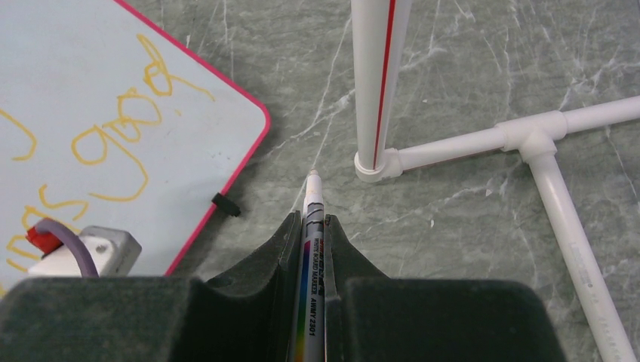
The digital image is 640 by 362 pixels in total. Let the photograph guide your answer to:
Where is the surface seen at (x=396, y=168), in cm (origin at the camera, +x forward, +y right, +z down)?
(36.1, 7.8, -1.2)

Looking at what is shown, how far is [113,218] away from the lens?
316 mm

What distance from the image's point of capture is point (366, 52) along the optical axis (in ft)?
0.51

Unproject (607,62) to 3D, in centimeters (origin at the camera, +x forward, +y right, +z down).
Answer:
(39.8, 34.7, -14.3)

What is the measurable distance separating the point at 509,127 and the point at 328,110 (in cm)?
21.0

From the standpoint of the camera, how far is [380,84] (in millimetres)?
177

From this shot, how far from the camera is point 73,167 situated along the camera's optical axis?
0.31m

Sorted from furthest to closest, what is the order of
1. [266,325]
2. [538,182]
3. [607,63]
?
1. [607,63]
2. [538,182]
3. [266,325]

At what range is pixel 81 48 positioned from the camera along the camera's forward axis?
0.32 m

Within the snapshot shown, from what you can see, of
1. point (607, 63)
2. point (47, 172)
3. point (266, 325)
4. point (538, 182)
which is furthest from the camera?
point (607, 63)

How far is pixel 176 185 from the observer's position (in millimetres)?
340

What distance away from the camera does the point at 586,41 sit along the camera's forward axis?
40.9 centimetres

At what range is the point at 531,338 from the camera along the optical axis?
30 millimetres

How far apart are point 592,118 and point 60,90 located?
0.56 m

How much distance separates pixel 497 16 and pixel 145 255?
513mm

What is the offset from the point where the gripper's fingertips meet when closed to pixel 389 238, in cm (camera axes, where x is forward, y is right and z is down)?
(22.2, 7.7, 4.8)

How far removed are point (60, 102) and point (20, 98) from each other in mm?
31

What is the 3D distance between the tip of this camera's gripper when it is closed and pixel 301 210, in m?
0.24

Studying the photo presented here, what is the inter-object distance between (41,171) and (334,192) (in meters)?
0.29

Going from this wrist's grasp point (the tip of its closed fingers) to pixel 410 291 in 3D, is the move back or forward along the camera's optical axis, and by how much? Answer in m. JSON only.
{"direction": "back", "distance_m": 0.116}

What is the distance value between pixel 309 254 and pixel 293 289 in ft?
0.04

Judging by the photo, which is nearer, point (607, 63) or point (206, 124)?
point (206, 124)

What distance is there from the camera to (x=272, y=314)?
0.222 ft

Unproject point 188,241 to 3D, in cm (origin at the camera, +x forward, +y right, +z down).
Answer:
(34.3, -14.5, 6.5)

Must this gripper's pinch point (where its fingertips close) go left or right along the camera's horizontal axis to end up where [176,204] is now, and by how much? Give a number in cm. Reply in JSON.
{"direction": "left", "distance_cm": 14.9}

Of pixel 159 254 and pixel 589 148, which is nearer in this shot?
pixel 159 254
